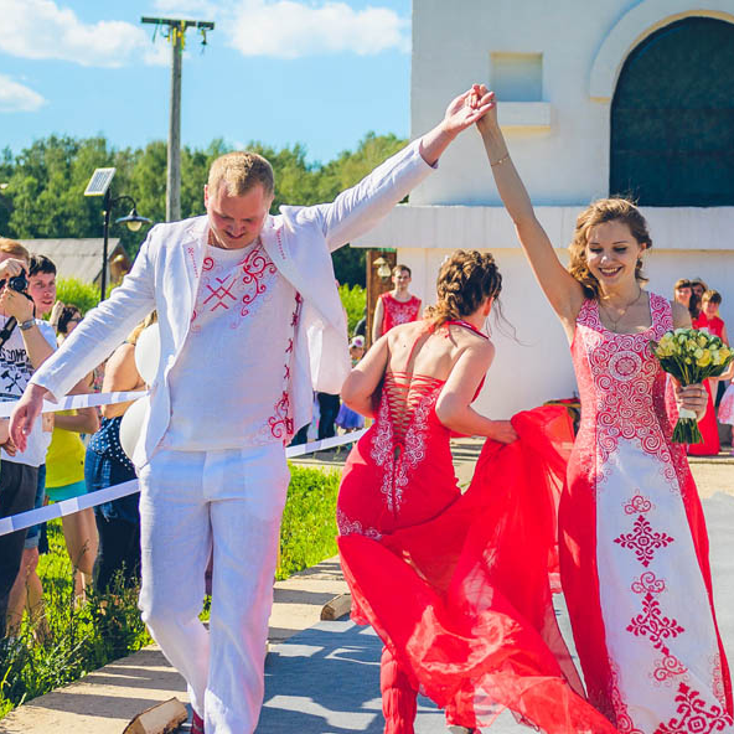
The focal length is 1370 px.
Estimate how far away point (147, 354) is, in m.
6.238
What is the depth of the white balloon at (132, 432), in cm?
642.6
